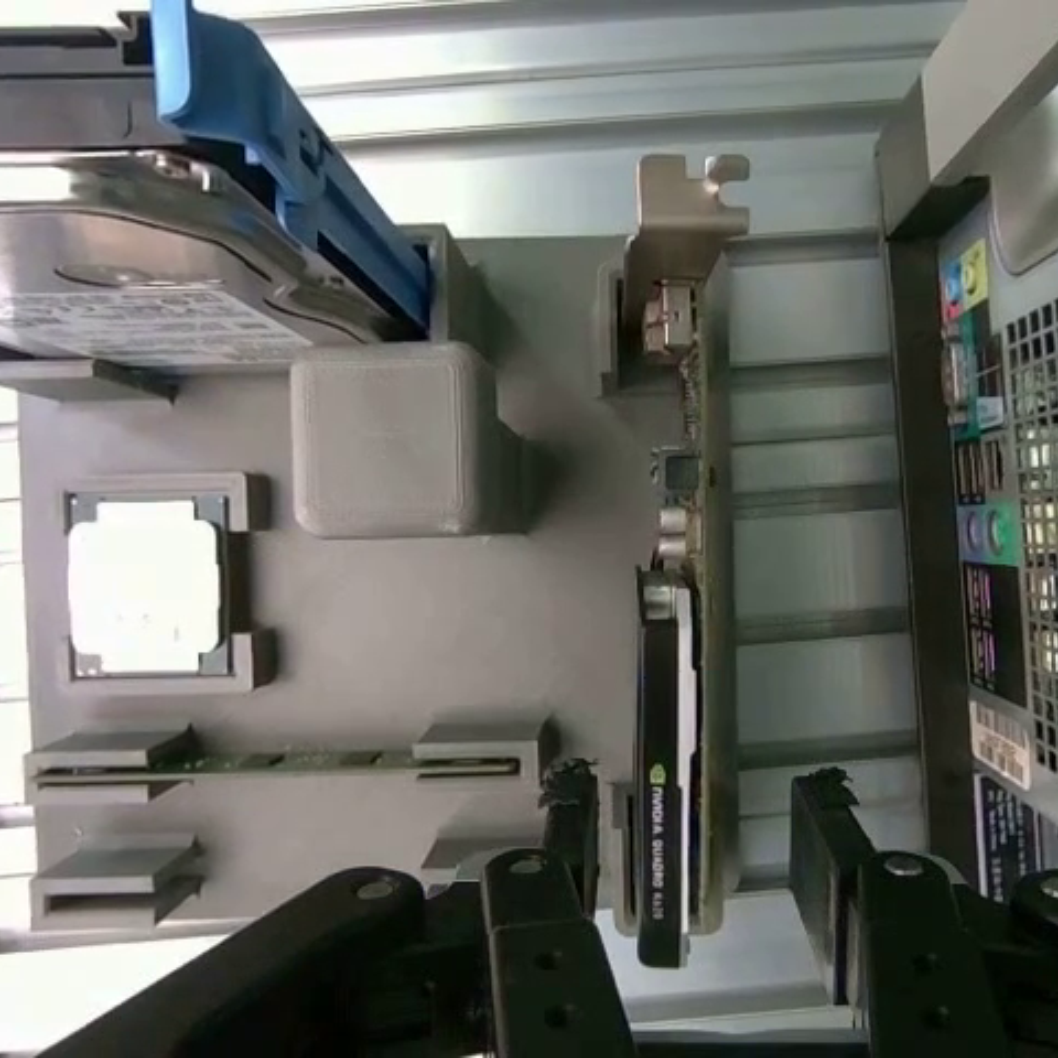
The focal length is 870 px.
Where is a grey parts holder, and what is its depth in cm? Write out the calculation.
Position in the image: (402, 446)
Opposite edges: (403, 344), (412, 536)
Size in the image = √((412 - 403)² + (536 - 344)²) = 192 px
Real size ≈ 2.8 cm
Depth = focal length × real size / size in the image = 870 × 2.8 / 192 = 12.7 cm
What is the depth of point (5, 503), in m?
0.272
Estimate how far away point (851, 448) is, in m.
0.275
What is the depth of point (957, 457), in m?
0.253
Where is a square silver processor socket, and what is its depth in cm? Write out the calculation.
Position in the image: (157, 556)
Opposite edges: (163, 476), (169, 692)
Size in the image = √((169 - 163)² + (692 - 476)²) = 216 px
Real size ≈ 6.4 cm
Depth = focal length × real size / size in the image = 870 × 6.4 / 216 = 25.8 cm
